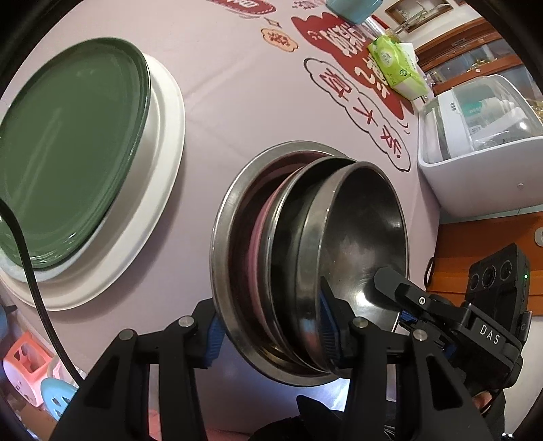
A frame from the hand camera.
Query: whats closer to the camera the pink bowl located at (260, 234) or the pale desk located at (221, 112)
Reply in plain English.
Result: The pink bowl is in front.
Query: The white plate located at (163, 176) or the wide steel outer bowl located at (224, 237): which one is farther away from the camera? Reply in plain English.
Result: the white plate
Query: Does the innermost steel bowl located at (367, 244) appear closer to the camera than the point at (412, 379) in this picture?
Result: Nope.
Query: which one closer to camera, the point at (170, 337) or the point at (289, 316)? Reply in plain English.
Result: The point at (170, 337) is nearer.
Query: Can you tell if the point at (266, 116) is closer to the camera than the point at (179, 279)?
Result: Nope.
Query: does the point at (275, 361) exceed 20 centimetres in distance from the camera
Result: Nope.
